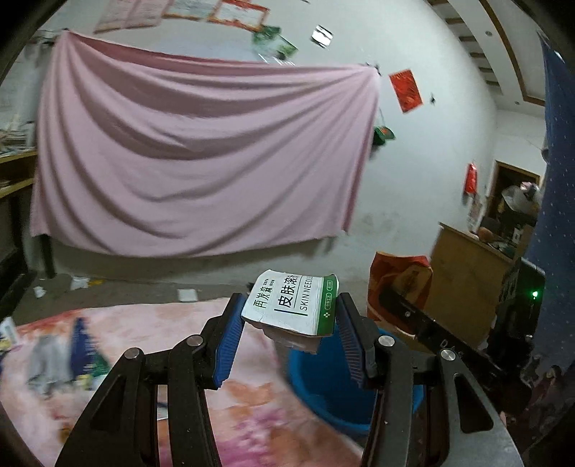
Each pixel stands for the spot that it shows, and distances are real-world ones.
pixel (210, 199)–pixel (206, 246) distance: 23 centimeters.
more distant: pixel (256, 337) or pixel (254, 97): Pixel (254, 97).
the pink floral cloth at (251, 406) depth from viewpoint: 21 centimeters.
